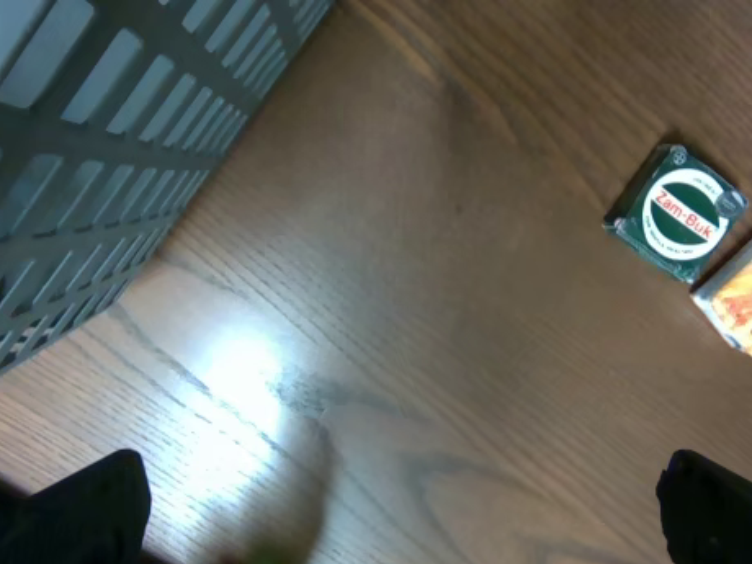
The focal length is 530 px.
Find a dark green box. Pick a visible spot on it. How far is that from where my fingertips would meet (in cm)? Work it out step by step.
Where the fingertips would meet: pixel (394, 483), depth ≈ 9.5 cm
Dark green box: pixel (674, 214), depth ≈ 32.7 cm
Ahead = object depth - fingertip depth = 32.7 - 9.5 = 23.2 cm
Right of the fingertips ≈ 17.1 cm
Down from the fingertips ≈ -8.4 cm
Distance = √(ahead² + right² + down²) = √(23.2² + 17.1² + (-8.4)²) = 30.0 cm
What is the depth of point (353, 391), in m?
0.36
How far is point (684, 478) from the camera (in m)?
0.09
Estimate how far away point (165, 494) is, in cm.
36.4
